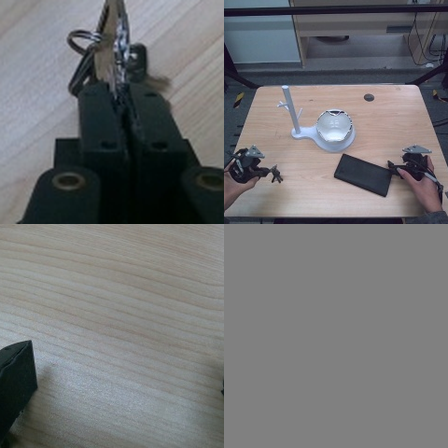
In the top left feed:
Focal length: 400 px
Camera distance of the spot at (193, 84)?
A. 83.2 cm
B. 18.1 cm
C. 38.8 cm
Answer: B
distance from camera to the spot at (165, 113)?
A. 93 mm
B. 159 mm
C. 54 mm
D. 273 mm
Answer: A
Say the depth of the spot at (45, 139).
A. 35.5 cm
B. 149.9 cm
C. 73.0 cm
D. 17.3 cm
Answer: D
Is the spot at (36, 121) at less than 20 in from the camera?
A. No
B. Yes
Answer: B
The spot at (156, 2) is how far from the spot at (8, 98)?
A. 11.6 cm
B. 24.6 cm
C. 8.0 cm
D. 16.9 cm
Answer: C
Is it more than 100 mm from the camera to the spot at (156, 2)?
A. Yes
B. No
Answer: A
